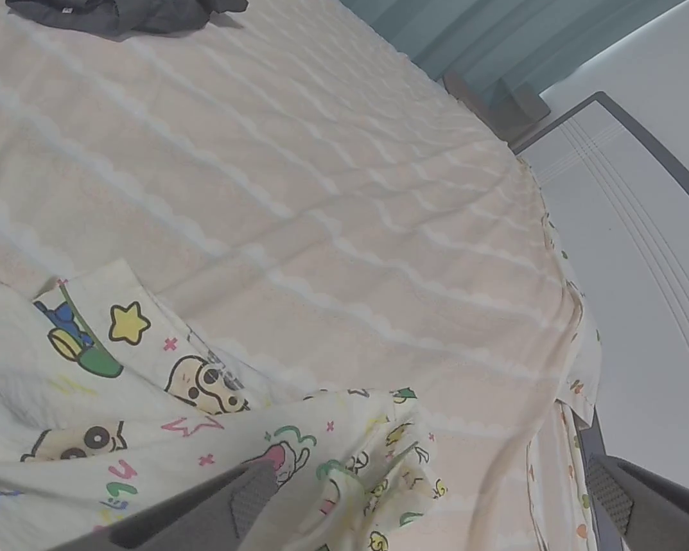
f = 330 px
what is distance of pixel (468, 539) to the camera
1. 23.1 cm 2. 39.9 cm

1

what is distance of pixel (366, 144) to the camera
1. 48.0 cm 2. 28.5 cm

1

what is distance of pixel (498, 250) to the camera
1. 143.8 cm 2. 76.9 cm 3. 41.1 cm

3

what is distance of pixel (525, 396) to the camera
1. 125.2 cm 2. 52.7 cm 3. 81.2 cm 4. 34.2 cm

4

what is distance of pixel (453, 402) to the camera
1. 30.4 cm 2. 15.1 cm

1

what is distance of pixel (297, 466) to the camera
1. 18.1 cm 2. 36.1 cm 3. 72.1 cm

1

